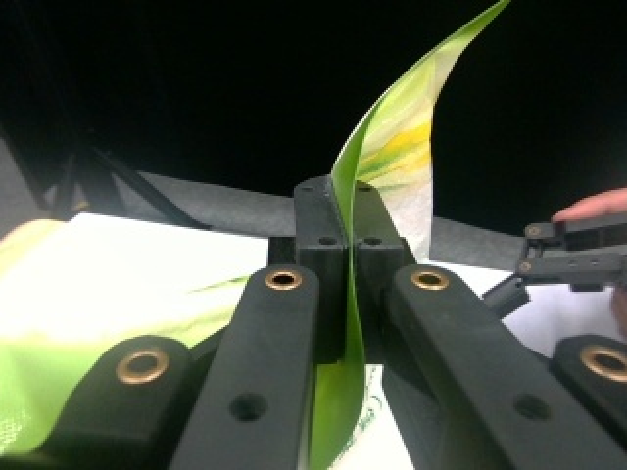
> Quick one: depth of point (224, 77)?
40.6 inches
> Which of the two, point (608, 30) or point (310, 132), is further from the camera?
point (310, 132)
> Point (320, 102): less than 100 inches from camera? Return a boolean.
true
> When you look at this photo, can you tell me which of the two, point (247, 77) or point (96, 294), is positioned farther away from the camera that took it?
point (247, 77)
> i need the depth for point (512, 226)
38.2 inches
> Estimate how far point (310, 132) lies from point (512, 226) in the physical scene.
20.4 inches
